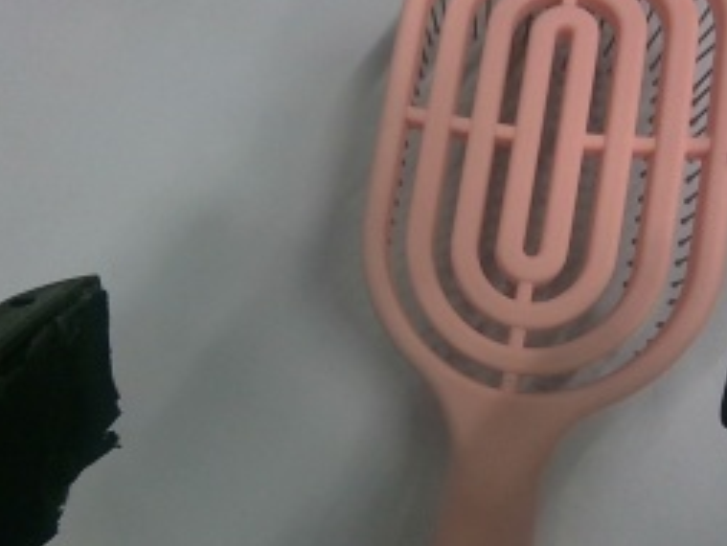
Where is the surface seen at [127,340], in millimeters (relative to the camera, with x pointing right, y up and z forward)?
(-68, -20, 180)

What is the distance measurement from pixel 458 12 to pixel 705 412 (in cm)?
11.0

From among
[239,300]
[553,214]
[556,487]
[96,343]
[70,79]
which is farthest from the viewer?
[70,79]

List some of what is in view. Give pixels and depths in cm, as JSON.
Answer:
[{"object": "brush", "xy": [556, 222], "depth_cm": 13.0}]

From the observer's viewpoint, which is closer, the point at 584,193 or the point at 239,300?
the point at 584,193

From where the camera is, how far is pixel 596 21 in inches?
5.33

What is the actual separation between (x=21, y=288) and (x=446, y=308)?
134 mm

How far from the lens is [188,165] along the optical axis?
0.604 ft

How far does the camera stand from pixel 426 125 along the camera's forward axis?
13.4cm

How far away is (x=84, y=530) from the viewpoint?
0.17 m

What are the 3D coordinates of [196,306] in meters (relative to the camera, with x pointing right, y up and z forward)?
(-0.047, -0.009, 0.177)

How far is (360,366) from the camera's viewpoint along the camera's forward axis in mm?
166

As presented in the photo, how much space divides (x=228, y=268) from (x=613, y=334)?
0.339ft

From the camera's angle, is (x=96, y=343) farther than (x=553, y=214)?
No

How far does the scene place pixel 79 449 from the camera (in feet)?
0.26

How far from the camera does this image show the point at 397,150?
13.3 cm

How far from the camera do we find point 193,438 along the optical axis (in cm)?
17.2

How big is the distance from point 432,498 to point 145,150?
0.423ft
